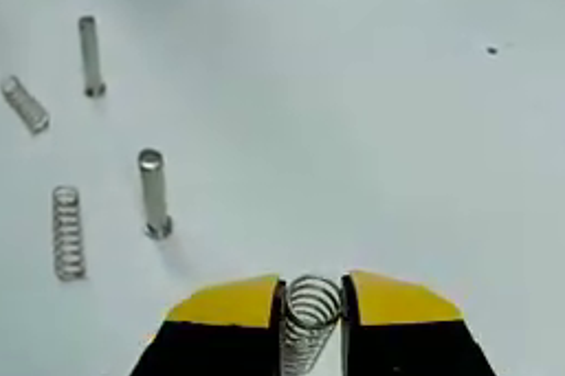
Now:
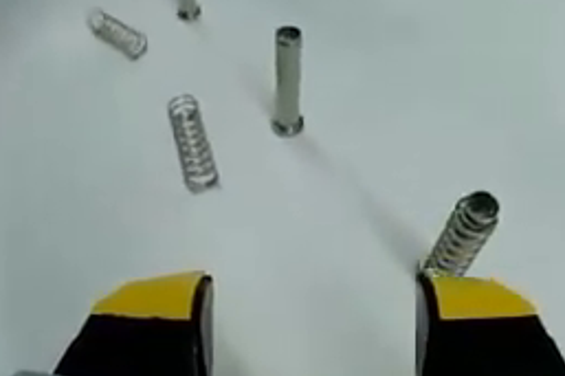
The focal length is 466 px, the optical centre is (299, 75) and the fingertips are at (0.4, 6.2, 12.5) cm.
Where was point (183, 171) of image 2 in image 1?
[55, 259]
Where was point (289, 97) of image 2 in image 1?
[154, 209]
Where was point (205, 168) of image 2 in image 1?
[76, 258]
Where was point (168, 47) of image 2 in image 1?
[66, 127]
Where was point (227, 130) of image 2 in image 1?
[103, 224]
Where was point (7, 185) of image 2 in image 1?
out of view
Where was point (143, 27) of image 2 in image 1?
[47, 103]
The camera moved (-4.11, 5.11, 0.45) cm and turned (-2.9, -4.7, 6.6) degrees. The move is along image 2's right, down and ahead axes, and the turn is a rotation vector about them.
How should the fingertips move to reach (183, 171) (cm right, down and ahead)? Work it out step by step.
Match in image 1: (55, 259)
Lens distortion: too large to triangulate
Estimated depth ~ 20.8 cm
Right of the camera ~ -5.4 cm
Down from the camera ~ 4.5 cm
Offset = (right, down, depth) - fingertips = (-5.4, 4.5, 20.8) - (0.4, 6.2, 12.5) = (-5.8, -1.7, 8.3) cm
Is that point where the fingertips would close? no
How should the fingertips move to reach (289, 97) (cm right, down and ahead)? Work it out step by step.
Match in image 1: (154, 209)
Lens distortion: too large to triangulate
Estimated depth ~ 21.5 cm
Right of the camera = (x - centre x) * depth / focal length = (289 - 299) * 21.5 / 466 = -0.5 cm
Down from the camera = (y - centre y) * depth / focal length = (97 - 75) * 21.5 / 466 = 1.0 cm
Offset = (right, down, depth) - fingertips = (-0.5, 1.0, 21.5) - (0.4, 6.2, 12.5) = (-0.9, -5.2, 9.0) cm
Is that point where the fingertips would close? no
